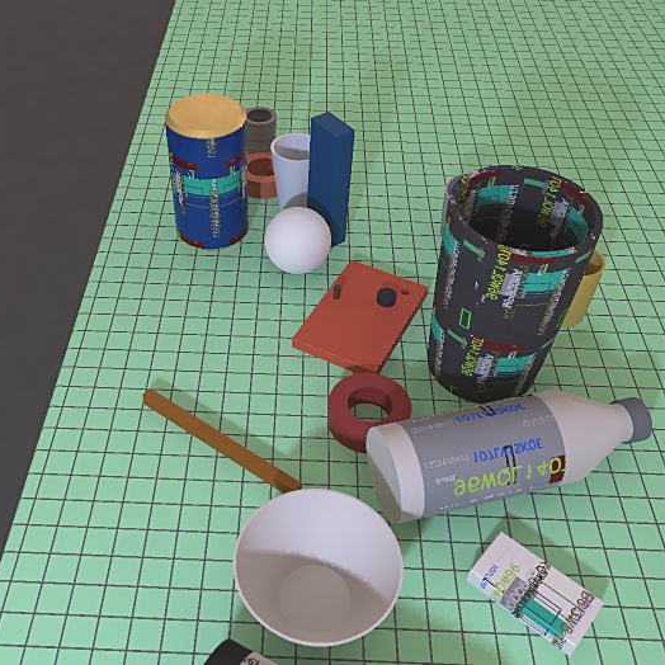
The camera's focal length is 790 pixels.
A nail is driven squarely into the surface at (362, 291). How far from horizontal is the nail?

90°

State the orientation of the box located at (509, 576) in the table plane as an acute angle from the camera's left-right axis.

39°

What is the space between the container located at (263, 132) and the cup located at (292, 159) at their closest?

6.8 cm

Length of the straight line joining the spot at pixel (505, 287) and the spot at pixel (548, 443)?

10.1 cm

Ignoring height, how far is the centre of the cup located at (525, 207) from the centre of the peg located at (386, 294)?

9.1 cm

